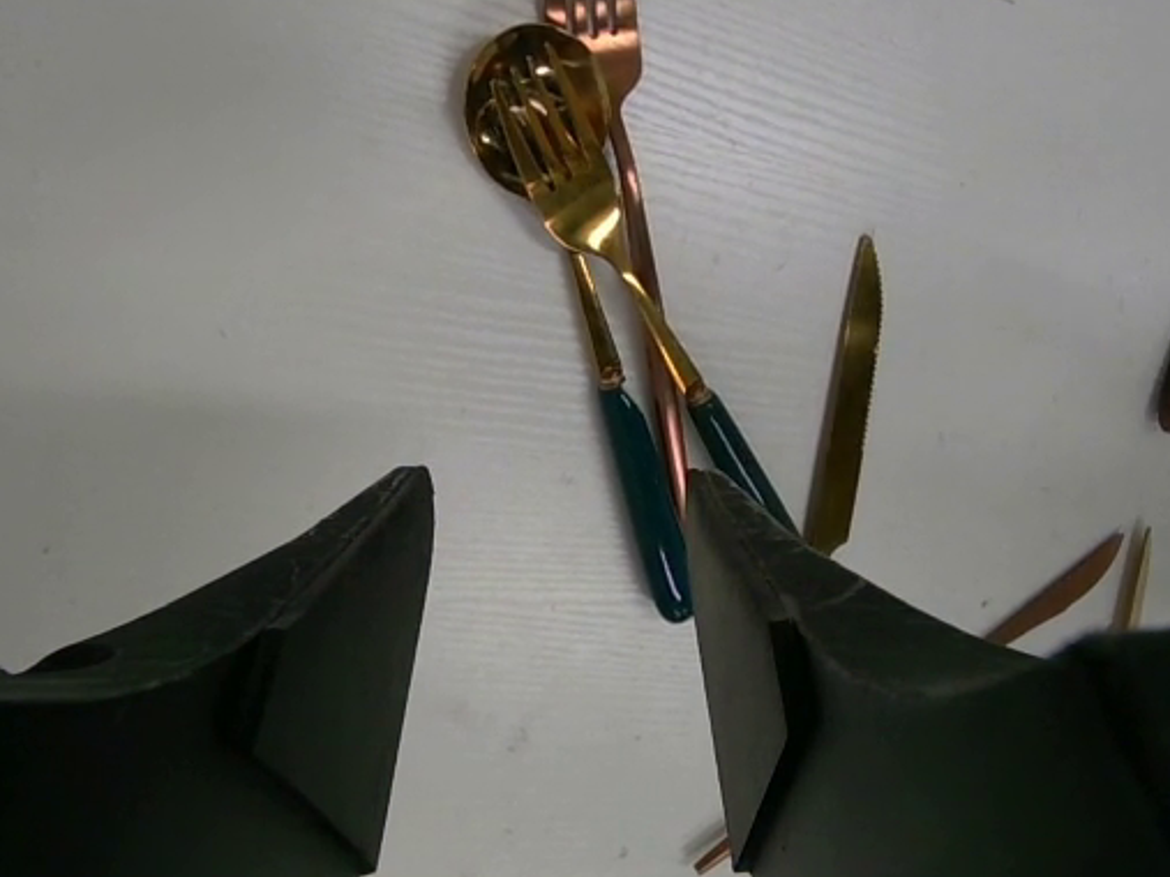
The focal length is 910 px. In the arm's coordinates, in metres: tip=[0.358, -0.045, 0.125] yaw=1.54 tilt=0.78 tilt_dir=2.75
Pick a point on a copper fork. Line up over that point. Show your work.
Copper fork: at (605, 17)
Going straight down, the gripper lands at: (436, 380)
Gap right in the image ~ 0.047 m
Gap up in the image ~ 0.097 m
Image right, in the arm's axes = (cos(yaw), sin(yaw)) = (cos(1.54), sin(1.54)) = (0.031, 1.000)
Image up, in the arm's axes = (-sin(yaw), cos(yaw)) = (-1.000, 0.031)
Move = gap right * image right + gap up * image up = 0.047 * (0.031, 1.000) + 0.097 * (-1.000, 0.031) = (-0.096, 0.050) m
Target = tip + move = (0.358, -0.045) + (-0.096, 0.050) = (0.262, 0.005) m
Length of the move = sqrt((-0.096)**2 + 0.050**2) = 0.108 m
Lined up to begin with (within 0.02 m)? 0.108 >= 0.02, so no
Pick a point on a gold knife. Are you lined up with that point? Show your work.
Gold knife: at (850, 388)
Going straight down, the gripper lands at: (436, 380)
Gap right in the image ~ 0.137 m
Gap up in the image ~ -0.012 m
Image right, in the arm's axes = (cos(yaw), sin(yaw)) = (cos(1.54), sin(1.54)) = (0.031, 1.000)
Image up, in the arm's axes = (-sin(yaw), cos(yaw)) = (-1.000, 0.031)
Move = gap right * image right + gap up * image up = 0.137 * (0.031, 1.000) + (-0.012) * (-1.000, 0.031) = (0.016, 0.137) m
Target = tip + move = (0.358, -0.045) + (0.016, 0.137) = (0.374, 0.092) m
Length of the move = sqrt(0.016**2 + 0.137**2) = 0.138 m
Lined up (within 0.02 m)? 0.138 >= 0.02, so no
